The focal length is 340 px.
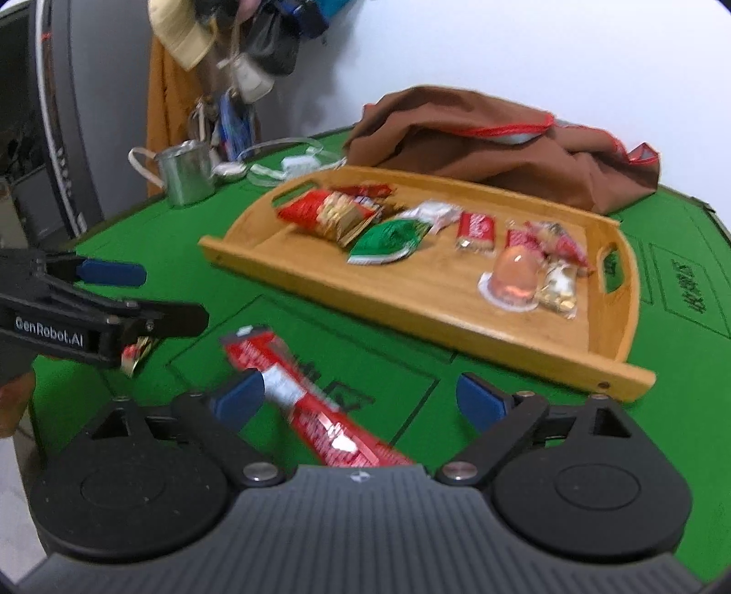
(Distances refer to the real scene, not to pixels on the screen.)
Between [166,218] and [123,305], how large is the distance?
38.6cm

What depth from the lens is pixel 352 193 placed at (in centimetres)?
34.3

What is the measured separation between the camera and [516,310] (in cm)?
22.3

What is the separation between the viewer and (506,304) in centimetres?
22.8

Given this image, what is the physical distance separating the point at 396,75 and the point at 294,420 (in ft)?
3.119

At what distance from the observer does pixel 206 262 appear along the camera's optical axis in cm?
32.4

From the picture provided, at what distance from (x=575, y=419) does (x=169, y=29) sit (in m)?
0.959

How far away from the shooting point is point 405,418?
0.574 ft

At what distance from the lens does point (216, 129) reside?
0.878 m

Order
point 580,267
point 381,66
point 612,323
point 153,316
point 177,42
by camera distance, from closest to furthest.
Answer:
point 153,316 < point 612,323 < point 580,267 < point 177,42 < point 381,66

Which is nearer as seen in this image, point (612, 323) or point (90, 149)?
point (612, 323)

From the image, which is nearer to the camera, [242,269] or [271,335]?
[271,335]

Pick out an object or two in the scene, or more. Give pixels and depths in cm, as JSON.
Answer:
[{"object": "wooden tray", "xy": [571, 365], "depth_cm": 16.3}, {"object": "jelly cup", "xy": [514, 276], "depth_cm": 22.4}, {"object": "long red snack bar", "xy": [301, 398], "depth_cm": 16.6}]

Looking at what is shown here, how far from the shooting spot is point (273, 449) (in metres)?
0.161

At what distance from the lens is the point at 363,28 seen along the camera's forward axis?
0.780 meters

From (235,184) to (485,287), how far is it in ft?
1.503

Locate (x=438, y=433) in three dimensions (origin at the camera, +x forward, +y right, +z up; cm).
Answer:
(16.5, 4.1, -7.5)

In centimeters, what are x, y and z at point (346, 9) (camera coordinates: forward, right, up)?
(76.7, -4.1, 85.1)
